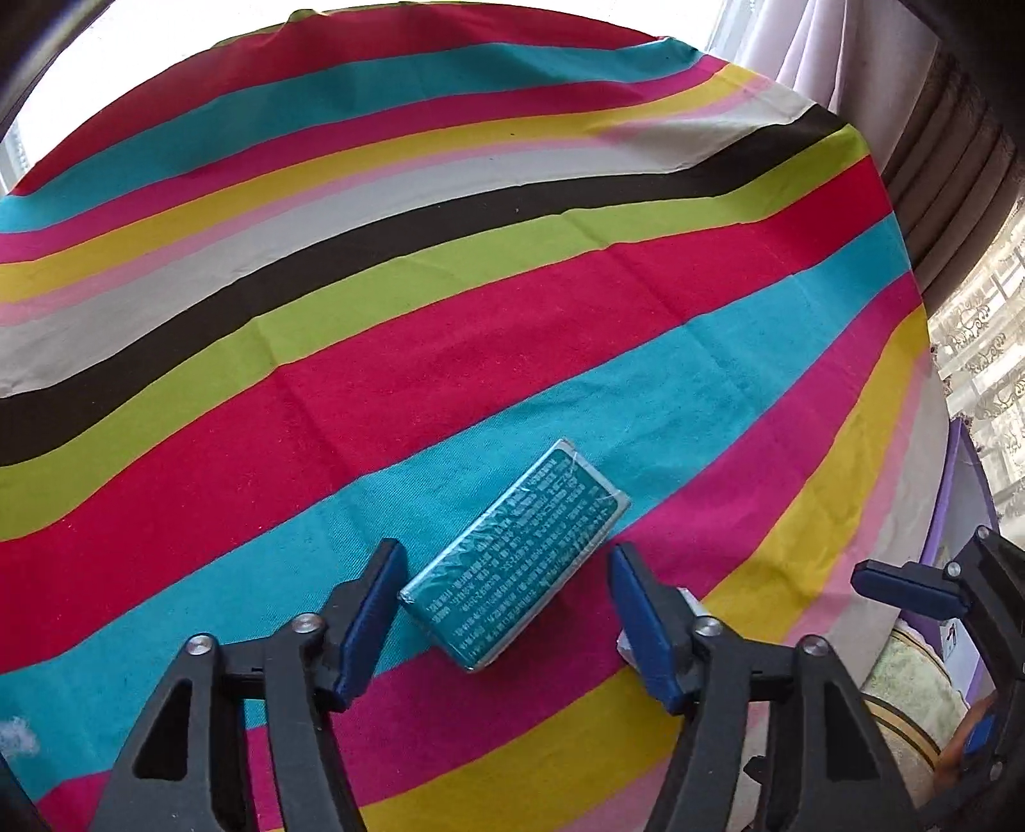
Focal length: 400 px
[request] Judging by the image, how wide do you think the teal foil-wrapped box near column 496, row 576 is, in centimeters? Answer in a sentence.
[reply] The span of the teal foil-wrapped box near column 496, row 576 from edge to edge is 3.0 centimeters.
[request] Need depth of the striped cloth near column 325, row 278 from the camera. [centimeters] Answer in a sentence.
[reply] The striped cloth near column 325, row 278 has a depth from the camera of 17.8 centimeters.
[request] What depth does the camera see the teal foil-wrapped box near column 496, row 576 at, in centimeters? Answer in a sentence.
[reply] Looking through the camera, the teal foil-wrapped box near column 496, row 576 is about 10.0 centimeters away.
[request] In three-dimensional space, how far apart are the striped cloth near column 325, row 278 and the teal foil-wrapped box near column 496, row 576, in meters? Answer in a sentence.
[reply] Going straight from the striped cloth near column 325, row 278 to the teal foil-wrapped box near column 496, row 576 covers 0.171 meters.
